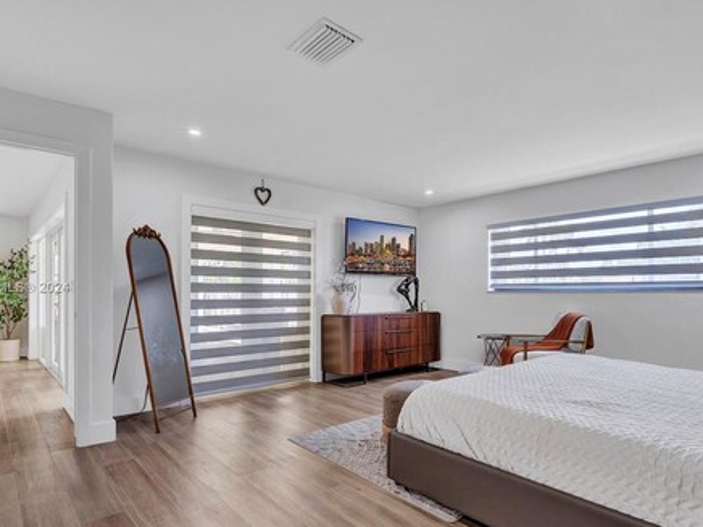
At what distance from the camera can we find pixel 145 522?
208 centimetres

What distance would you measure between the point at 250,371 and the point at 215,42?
3.49 m

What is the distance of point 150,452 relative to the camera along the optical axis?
2.99m

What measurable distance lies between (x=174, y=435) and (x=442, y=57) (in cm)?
326

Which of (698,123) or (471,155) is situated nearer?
(698,123)

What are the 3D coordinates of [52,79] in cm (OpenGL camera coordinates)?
(-183, 113, -284)

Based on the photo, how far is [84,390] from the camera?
10.3 feet

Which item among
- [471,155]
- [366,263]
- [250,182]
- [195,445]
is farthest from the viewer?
[366,263]

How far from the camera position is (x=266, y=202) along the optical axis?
497 cm

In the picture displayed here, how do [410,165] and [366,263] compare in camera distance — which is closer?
[410,165]

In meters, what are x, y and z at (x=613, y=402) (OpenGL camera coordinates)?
(1.28, -0.68, -1.94)

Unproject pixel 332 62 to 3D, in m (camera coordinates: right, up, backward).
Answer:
(-0.09, 1.14, -2.50)

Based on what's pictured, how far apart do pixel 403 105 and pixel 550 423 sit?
2.28 metres

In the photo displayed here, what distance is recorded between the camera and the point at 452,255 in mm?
6094

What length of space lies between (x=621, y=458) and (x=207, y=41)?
2.74m

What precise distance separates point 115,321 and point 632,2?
4276 mm

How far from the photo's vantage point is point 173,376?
393 cm

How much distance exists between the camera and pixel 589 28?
6.92 feet

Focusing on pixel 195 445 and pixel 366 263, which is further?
pixel 366 263

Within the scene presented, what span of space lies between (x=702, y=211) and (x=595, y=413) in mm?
3287

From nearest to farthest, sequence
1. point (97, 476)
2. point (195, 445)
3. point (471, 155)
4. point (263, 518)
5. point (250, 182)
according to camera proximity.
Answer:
point (263, 518)
point (97, 476)
point (195, 445)
point (471, 155)
point (250, 182)

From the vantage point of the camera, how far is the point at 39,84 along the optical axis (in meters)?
2.90

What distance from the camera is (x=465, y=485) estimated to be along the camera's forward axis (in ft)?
6.46
